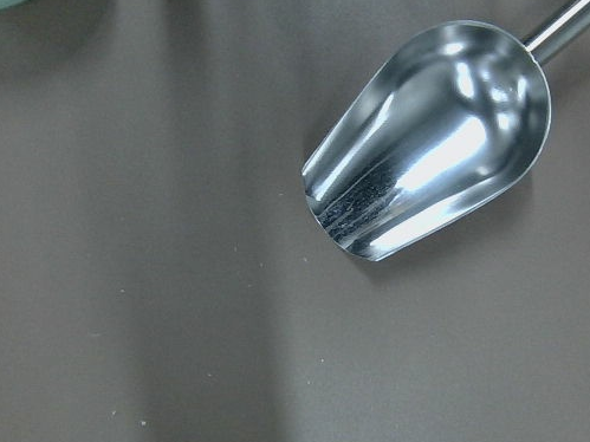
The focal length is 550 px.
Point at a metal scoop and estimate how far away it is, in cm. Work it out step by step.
Location: (430, 137)
Edges: (420, 34), (536, 159)
Span in the image = sqrt((536 - 420)^2 + (159 - 34)^2) = 171 px
Real span: about 9.2 cm
Distance = focal length * real span / span in the image = 550 * 9.2 / 171 = 29.6 cm
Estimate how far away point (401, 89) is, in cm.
30.5
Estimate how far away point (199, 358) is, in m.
0.337
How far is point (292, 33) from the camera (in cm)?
33.3
